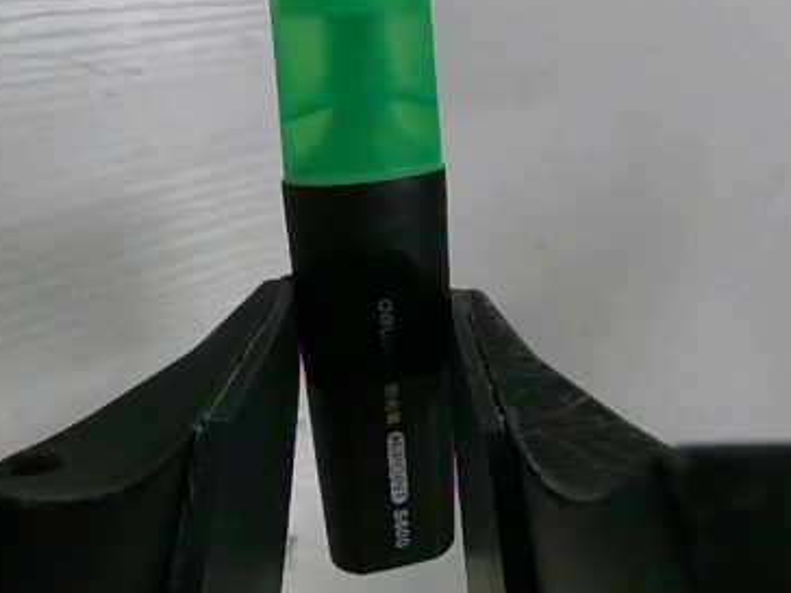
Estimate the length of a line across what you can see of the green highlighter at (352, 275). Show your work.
Real size: about 2.4 cm
Endpoints: (296, 279), (445, 269)
Size in the image = sqrt((445 - 296)^2 + (279 - 269)^2) = 149 px
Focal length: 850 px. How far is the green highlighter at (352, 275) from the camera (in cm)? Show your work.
Depth = focal length * real size / size in the image = 850 * 2.4 / 149 = 13.7 cm
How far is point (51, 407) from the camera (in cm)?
20.6
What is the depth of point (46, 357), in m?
0.206
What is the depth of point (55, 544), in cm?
4.7
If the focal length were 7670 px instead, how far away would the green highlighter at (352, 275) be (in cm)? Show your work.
Depth = focal length * real size / size in the image = 7670 * 2.4 / 149 = 123.5 cm
